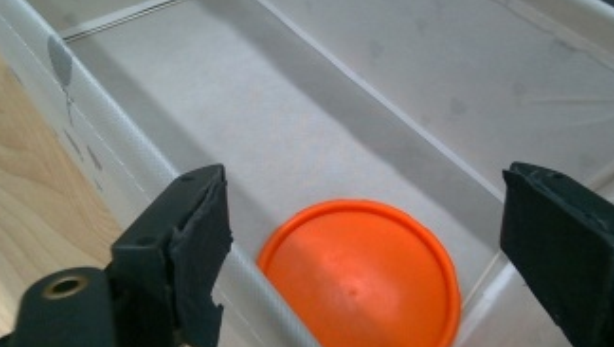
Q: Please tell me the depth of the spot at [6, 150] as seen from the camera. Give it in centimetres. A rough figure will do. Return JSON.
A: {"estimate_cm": 35}
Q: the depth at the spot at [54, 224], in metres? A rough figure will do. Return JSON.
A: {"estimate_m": 0.32}
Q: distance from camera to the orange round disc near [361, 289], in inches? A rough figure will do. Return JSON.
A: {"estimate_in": 12}
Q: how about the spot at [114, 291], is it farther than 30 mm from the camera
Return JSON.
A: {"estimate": true}
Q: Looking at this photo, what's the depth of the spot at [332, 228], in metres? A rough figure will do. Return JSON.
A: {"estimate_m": 0.33}
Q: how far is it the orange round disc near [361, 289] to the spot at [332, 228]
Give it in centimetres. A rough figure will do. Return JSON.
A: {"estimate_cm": 5}
